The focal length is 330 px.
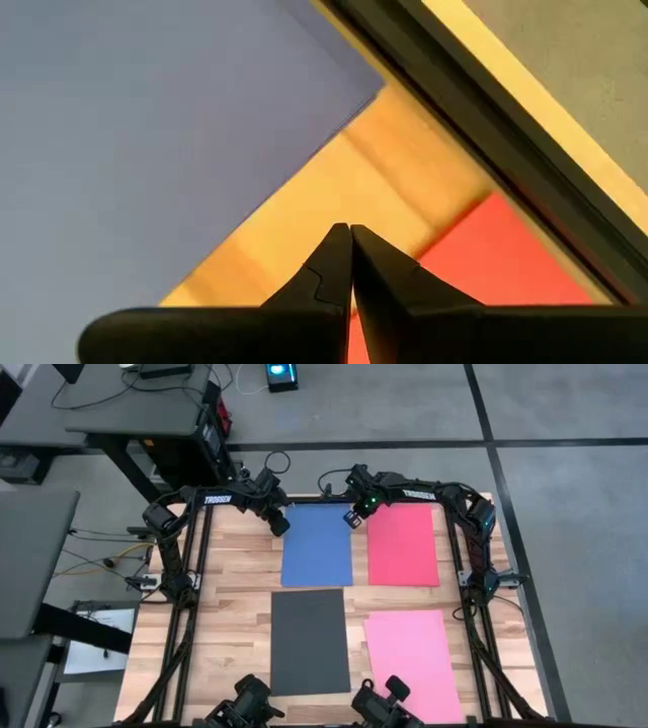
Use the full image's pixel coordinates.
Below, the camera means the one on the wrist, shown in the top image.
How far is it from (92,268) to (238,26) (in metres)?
0.118

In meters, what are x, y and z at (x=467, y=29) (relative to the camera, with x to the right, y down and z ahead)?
(0.055, -0.057, 0.123)

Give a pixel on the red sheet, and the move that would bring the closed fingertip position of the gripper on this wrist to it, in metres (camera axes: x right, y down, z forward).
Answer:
(486, 252), offset (0.059, 0.011, 0.029)

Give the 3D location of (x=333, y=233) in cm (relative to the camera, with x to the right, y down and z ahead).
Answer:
(0.3, 1.5, 9.4)

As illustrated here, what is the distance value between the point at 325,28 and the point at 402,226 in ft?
0.291

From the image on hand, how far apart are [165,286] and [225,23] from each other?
113mm

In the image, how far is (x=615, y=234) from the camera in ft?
0.429

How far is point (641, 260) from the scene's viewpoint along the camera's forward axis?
13.2cm

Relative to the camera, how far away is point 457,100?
0.427 ft

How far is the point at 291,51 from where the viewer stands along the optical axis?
136 mm

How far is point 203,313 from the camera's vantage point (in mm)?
34

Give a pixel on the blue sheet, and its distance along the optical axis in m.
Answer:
(152, 131), 0.136 m

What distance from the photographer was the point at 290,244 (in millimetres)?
138

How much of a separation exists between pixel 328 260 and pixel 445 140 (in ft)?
0.289

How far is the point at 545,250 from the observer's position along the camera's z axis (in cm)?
13.8

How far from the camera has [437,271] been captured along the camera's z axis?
0.138 metres
